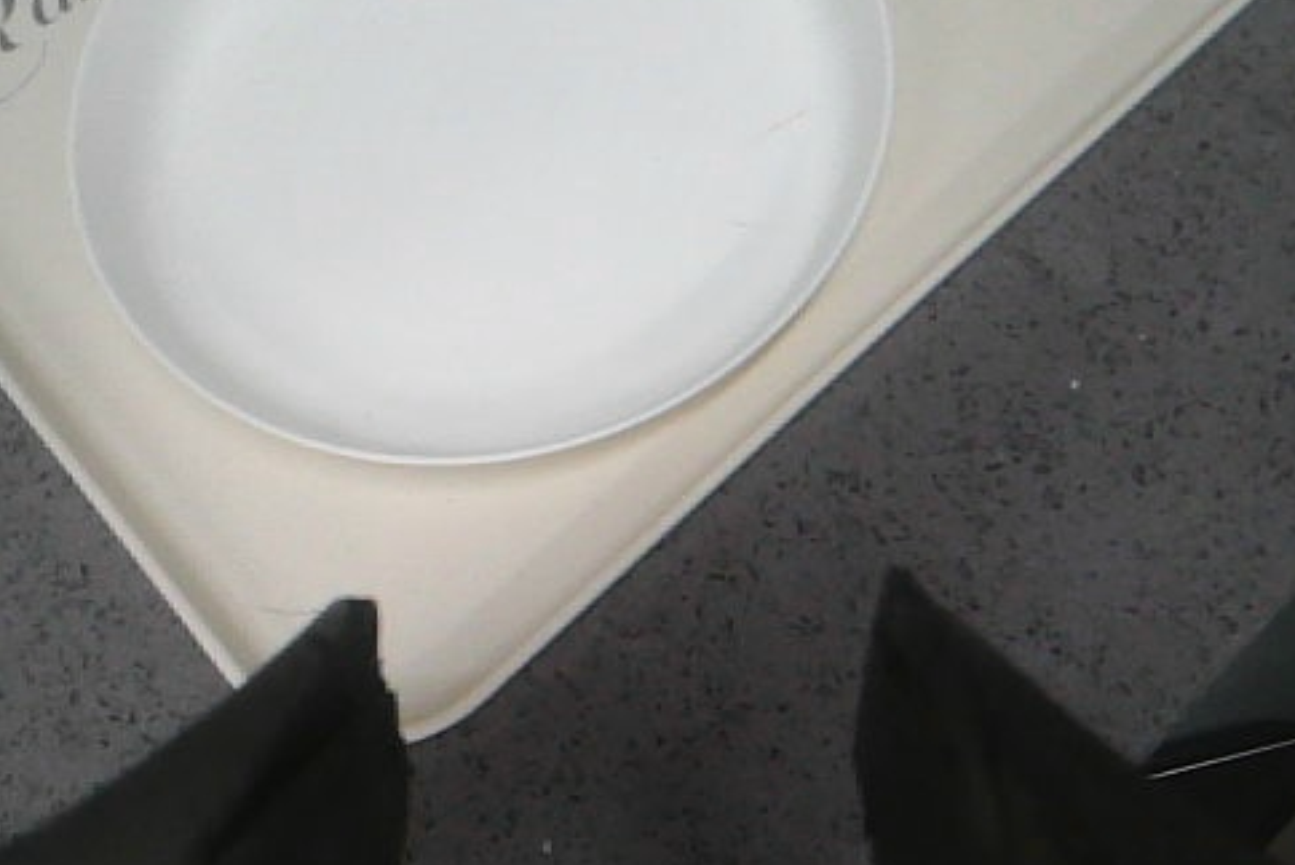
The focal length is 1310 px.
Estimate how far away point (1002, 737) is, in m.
0.091
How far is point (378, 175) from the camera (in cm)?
30.9
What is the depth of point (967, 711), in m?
0.096
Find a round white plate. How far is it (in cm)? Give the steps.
Pixel: (482, 116)
Endpoints: (73, 135), (884, 135)
Apparent size = 884 - 73 = 811 px
True size ≈ 18.3 cm
Distance = focal length · true size / apparent size = 1310 · 18.3 / 811 = 29.6 cm
